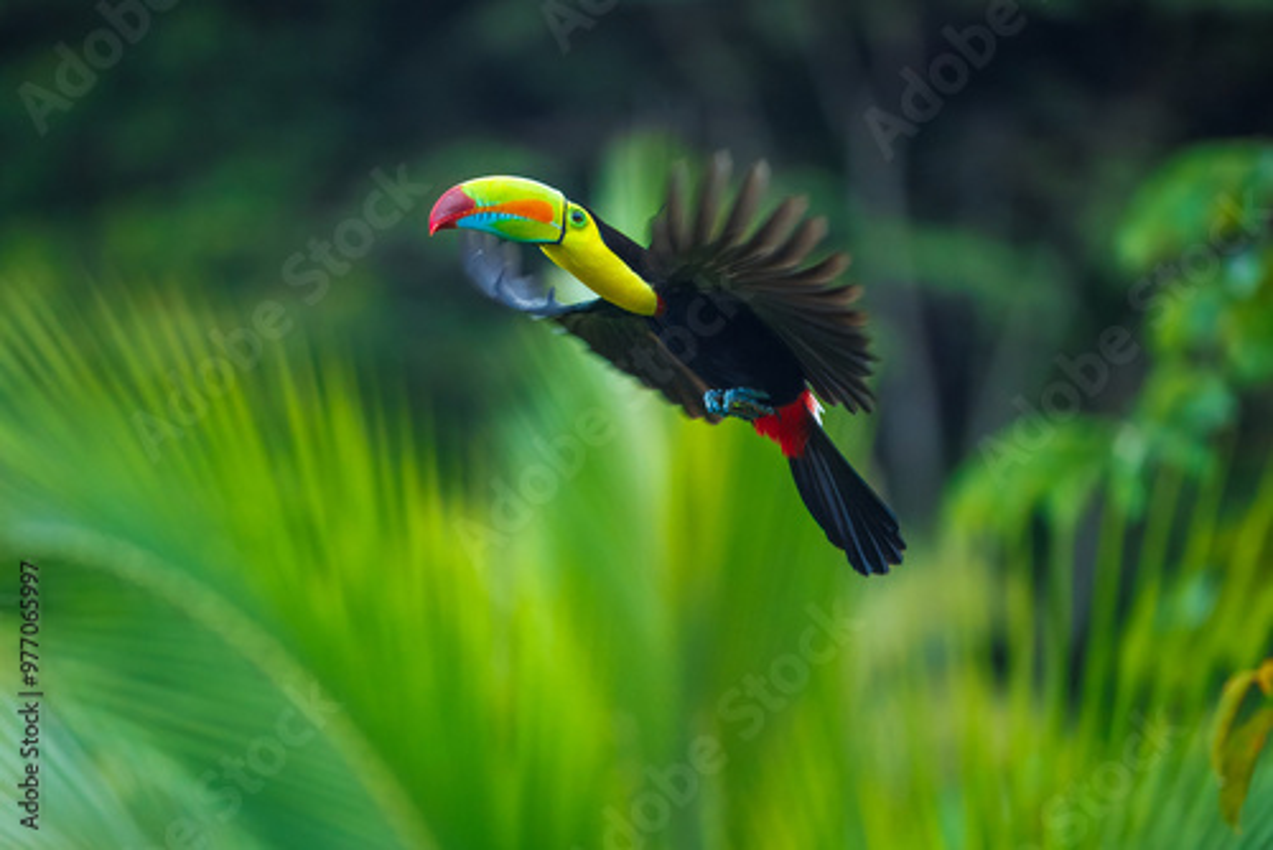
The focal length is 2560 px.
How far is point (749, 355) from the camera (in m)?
2.04
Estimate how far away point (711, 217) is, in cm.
200.4
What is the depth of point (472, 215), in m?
2.00
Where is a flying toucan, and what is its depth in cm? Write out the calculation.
Position in the image: (703, 319)
Edges: (495, 176), (902, 543)
Size in pixels = sqrt((902 - 495)^2 + (543 - 176)^2) = 548 px
Physical size ≈ 43.0 cm
Distance from the camera = focal length * physical size / size in pixels = 2560 * 43.0 / 548 = 200.9 cm
